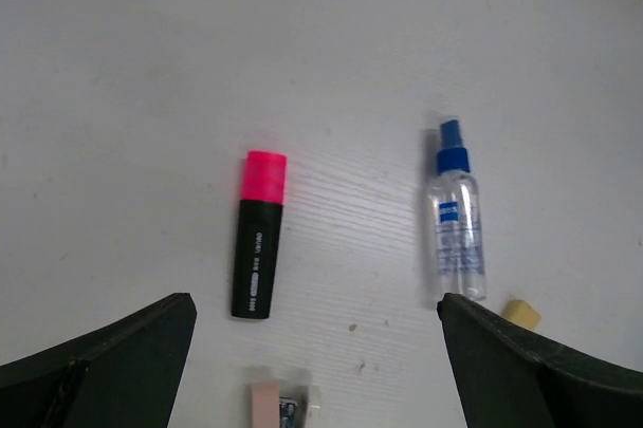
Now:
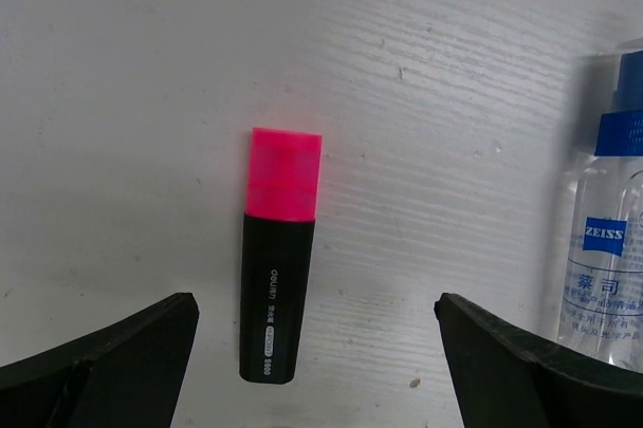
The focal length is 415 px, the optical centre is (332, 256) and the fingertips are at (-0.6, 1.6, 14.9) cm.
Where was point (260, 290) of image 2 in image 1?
[248, 248]
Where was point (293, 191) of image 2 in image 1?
[271, 185]
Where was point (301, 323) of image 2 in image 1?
[274, 276]
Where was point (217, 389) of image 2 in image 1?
[211, 332]
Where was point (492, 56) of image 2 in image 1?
[375, 127]
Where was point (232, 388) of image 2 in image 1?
[223, 330]
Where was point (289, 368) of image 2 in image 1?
[266, 308]
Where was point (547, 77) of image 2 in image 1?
[405, 138]
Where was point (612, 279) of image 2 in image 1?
[458, 235]
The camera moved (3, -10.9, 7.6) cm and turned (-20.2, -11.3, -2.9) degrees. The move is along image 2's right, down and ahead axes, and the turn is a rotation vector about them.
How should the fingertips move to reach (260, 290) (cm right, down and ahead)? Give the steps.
Match in image 1: (248, 248)
Lens distortion: small
Corrected for the turn = (248, 248) rotated by (20.2, 11.3, 2.9) degrees = (333, 93)
Parallax in y = 93 - 290 = -197 px
Pixels from centre = 93 - 256 = -163 px
Depth = (focal length × move down - pixels from centre × move ahead) / parallax = (415 × (-10.9) - (-163) × 7.6) / (-197) = (-4523.5 - (-1238.8)) / (-197) = -3284.7 / (-197) = 16.7 cm
Right of the camera = (x - centre x) × depth / focal length = (260 - 332) × 16.7 / 415 = -2.9 cm
Down from the camera = (y - centre y) × depth / focal length = (290 - 256) × 16.7 / 415 = 1.4 cm
From the fingertips = (right, down, depth) - fingertips = (-2.9, 1.4, 16.7) - (-0.6, 1.6, 14.9) = (-2.3, -0.2, 1.8) cm
Would the fingertips close on that exact spot? maybe
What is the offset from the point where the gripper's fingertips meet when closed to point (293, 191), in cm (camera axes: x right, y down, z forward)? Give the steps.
Match in image 1: (271, 185)
Lens distortion: small
Corrected for the turn = (271, 185) rotated by (20.2, 11.3, 2.9) degrees = (360, 17)
Parallax in y = 17 - 191 = -174 px
Pixels from centre = 17 - 256 = -239 px
Depth = (focal length × move down - pixels from centre × move ahead) / parallax = (415 × (-10.9) - (-239) × 7.6) / (-174) = (-4523.5 - (-1816.4)) / (-174) = -2707.1 / (-174) = 15.6 cm
Right of the camera = (x - centre x) × depth / focal length = (293 - 332) × 15.6 / 415 = -1.5 cm
Down from the camera = (y - centre y) × depth / focal length = (191 - 256) × 15.6 / 415 = -2.4 cm
From the fingertips = (right, down, depth) - fingertips = (-1.5, -2.4, 15.6) - (-0.6, 1.6, 14.9) = (-0.9, -4.0, 0.7) cm
Would the fingertips close on that exact spot? no
